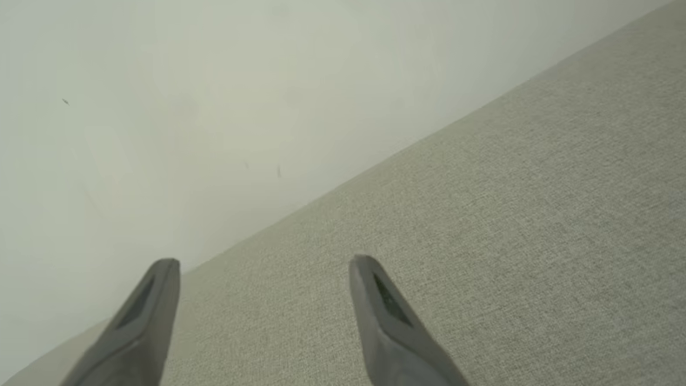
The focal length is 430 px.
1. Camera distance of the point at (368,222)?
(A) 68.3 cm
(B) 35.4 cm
B
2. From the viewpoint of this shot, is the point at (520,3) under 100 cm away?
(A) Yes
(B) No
A
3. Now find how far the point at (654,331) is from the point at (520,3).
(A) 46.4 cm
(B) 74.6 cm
A
